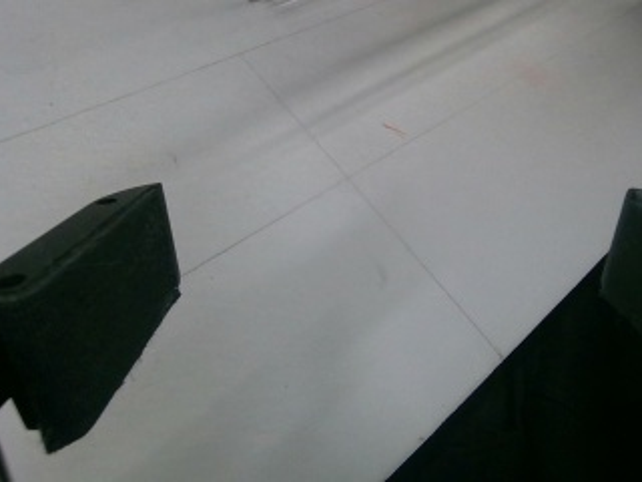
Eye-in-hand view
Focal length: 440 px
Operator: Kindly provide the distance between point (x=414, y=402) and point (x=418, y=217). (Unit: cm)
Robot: 8.4
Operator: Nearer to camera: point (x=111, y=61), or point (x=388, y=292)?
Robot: point (x=388, y=292)
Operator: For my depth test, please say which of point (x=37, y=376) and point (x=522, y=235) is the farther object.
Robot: point (x=522, y=235)
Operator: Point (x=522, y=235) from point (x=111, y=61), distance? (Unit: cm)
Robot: 21.9
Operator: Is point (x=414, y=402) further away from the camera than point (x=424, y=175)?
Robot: nope
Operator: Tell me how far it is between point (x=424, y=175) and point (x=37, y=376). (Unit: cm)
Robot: 18.7
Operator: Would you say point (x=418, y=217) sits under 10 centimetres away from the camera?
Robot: nope
